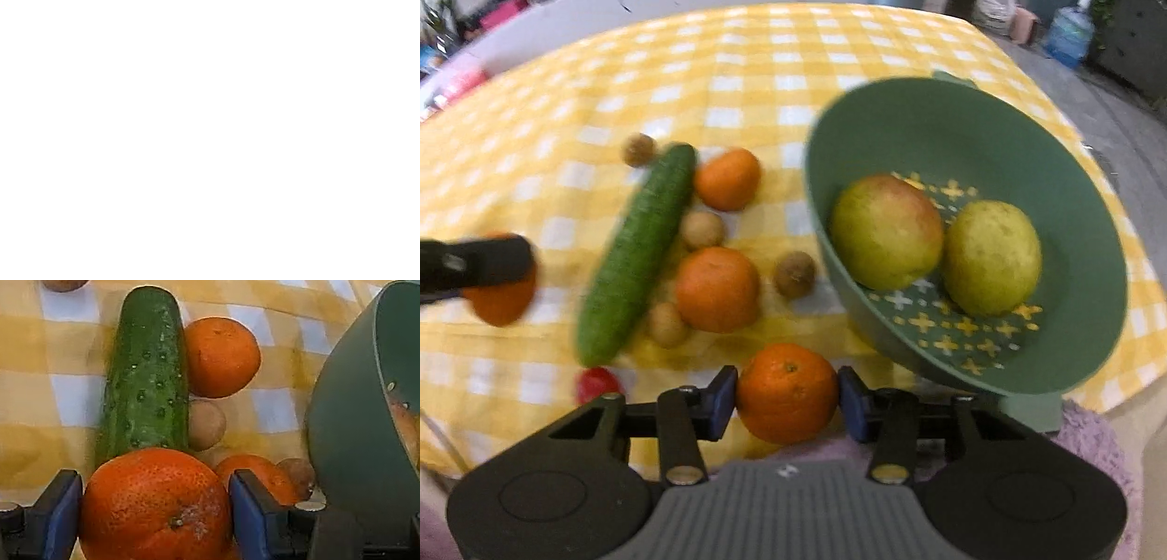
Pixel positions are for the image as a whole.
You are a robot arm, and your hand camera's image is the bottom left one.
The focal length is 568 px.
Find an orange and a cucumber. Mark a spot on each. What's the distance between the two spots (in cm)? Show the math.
Orange: pixel (156, 531), depth ≈ 12.8 cm
Cucumber: pixel (144, 374), depth ≈ 24.6 cm
Offset across the image ≈ 3.2 cm
Depth offset = 24.6 - 12.8 = 11.8 cm
Distance = √(offset across the image² + depth offset²) = √(3.2² + 11.8²) = 12.2 cm
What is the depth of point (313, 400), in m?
0.327
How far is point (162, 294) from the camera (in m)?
0.281
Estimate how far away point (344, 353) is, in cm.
30.4
